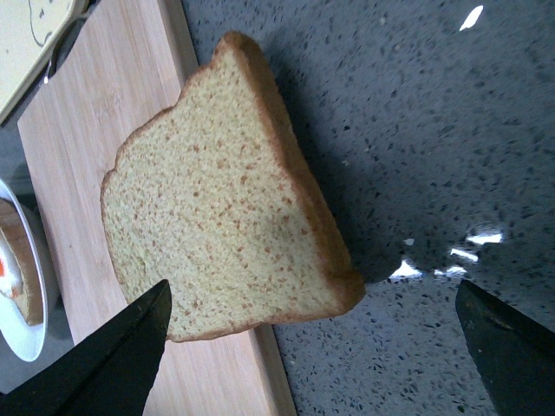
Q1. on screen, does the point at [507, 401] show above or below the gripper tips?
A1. below

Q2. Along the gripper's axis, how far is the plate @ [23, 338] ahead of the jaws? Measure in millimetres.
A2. 168

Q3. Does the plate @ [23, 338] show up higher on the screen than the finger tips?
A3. no

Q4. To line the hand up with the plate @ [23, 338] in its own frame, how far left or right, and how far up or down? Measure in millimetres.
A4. 275 left / 225 down

